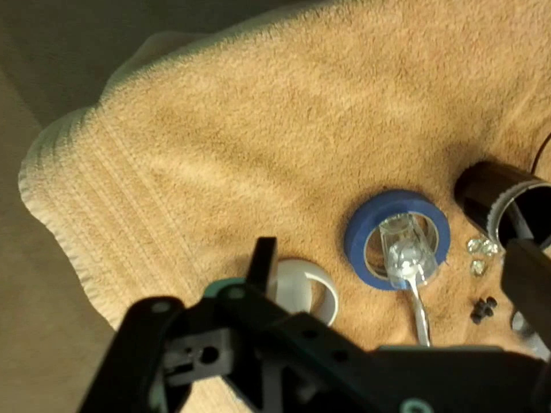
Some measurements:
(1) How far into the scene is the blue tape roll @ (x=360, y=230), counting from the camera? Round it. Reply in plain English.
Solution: The depth is 41 centimeters.
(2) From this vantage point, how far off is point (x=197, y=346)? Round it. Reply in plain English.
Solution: It's about 11 centimeters away.
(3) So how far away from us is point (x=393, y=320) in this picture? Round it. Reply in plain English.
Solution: About 49 centimeters.
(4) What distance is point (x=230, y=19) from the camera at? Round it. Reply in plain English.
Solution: Approximately 106 centimeters.
